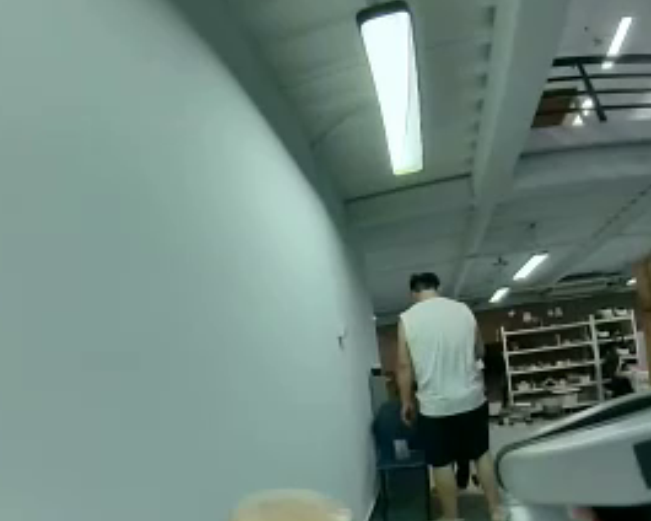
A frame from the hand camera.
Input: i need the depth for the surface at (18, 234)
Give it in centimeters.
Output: 39.5 cm
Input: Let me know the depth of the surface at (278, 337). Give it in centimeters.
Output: 117.6 cm
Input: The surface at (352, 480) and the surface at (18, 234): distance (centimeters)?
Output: 183.1 cm
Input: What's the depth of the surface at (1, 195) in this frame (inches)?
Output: 15.1 in
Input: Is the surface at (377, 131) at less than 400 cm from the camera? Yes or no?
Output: yes
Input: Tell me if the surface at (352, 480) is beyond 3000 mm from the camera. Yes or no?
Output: no
